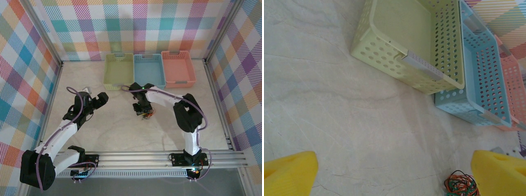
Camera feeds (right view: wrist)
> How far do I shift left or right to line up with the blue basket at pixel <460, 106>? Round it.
Probably 14 cm to the right.
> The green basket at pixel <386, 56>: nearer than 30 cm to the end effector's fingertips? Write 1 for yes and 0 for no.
1
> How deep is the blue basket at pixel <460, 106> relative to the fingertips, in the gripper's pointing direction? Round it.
22 cm from the fingertips.
